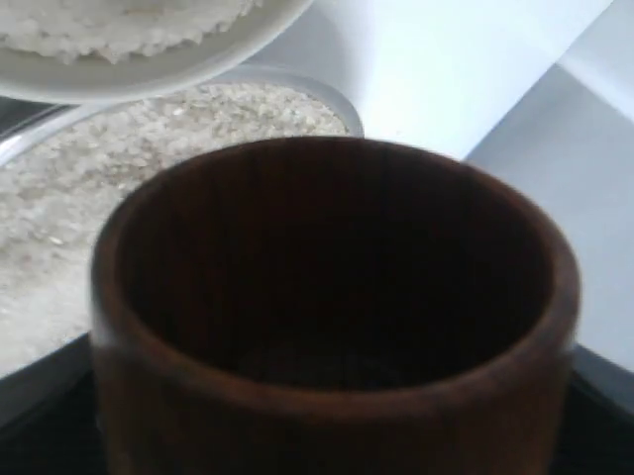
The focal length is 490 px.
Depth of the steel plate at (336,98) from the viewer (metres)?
0.221
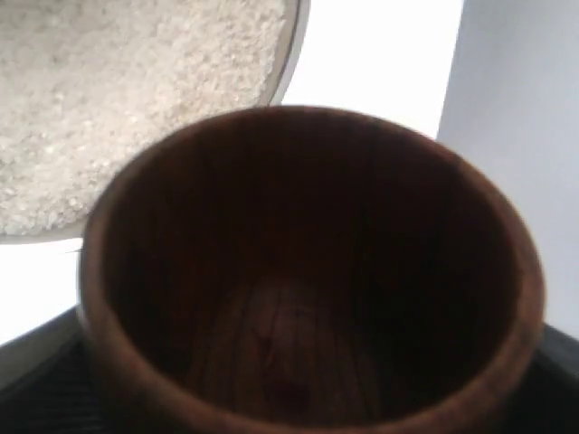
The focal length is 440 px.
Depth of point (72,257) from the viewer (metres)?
0.236
